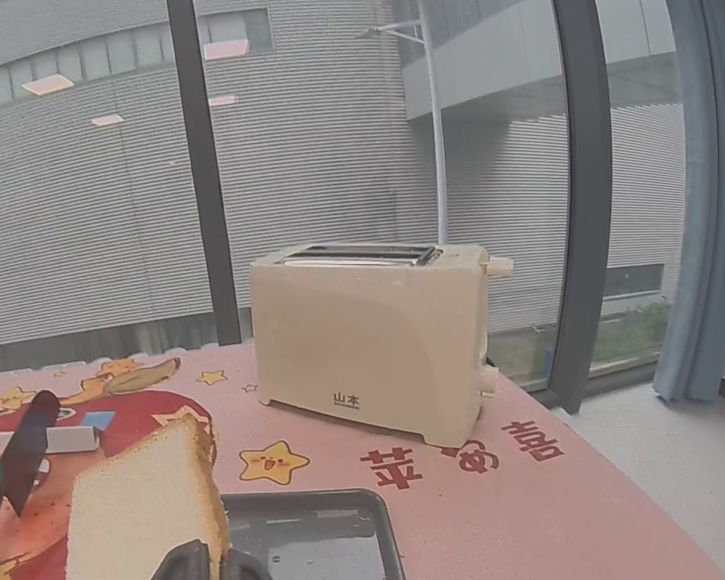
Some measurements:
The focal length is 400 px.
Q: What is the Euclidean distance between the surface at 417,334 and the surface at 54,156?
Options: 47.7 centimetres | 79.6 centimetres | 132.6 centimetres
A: 132.6 centimetres
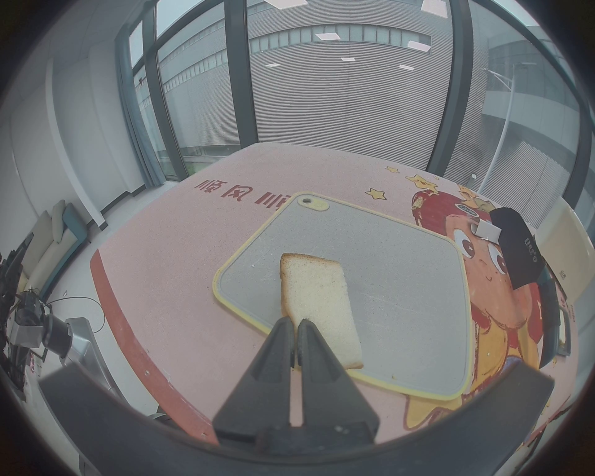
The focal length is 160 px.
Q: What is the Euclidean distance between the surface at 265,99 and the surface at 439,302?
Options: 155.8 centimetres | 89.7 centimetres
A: 155.8 centimetres
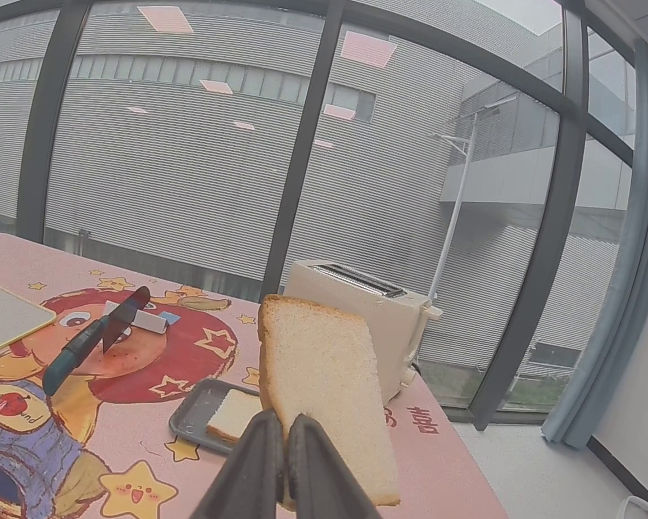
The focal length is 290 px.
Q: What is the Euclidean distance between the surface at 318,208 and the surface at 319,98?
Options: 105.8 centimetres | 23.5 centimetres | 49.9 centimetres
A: 49.9 centimetres
